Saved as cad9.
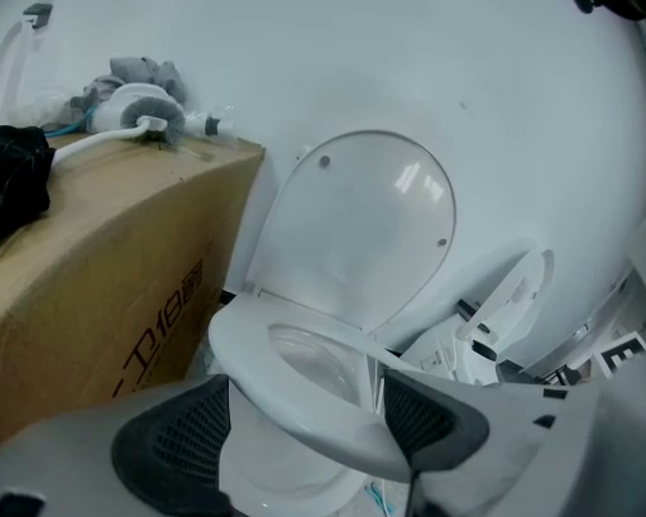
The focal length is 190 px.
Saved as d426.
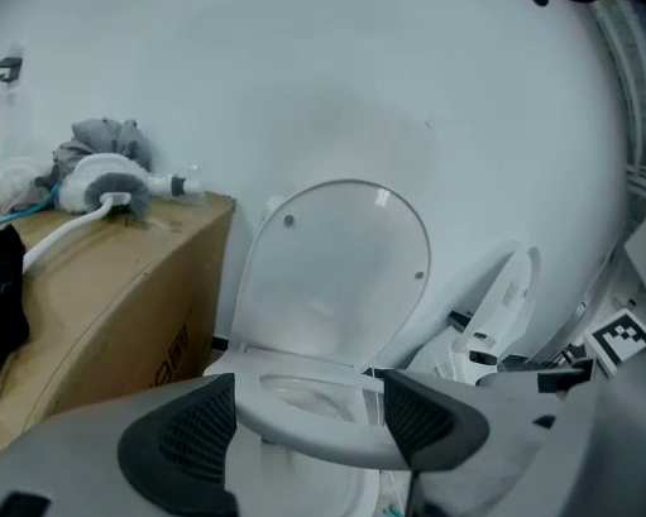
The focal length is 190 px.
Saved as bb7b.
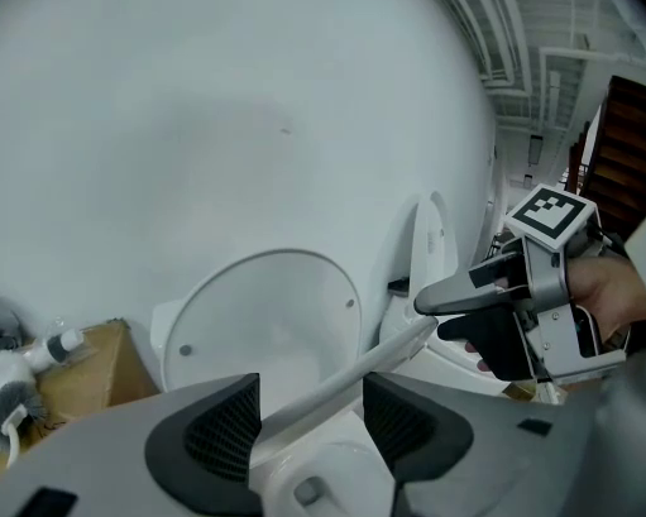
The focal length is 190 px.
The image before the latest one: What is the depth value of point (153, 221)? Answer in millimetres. 261 millimetres
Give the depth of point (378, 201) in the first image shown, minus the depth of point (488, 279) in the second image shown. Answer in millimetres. -396 millimetres
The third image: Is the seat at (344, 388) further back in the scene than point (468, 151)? no
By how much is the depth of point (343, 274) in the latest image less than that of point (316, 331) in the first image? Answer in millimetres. 86 millimetres
